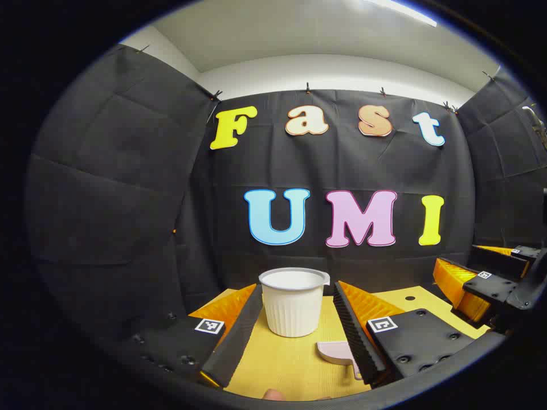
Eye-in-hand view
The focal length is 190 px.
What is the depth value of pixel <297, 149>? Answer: 85.6 cm.
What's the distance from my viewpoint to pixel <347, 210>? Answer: 78.0 cm.
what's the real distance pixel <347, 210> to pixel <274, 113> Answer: 71.2 cm.
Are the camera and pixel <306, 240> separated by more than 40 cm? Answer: Yes.
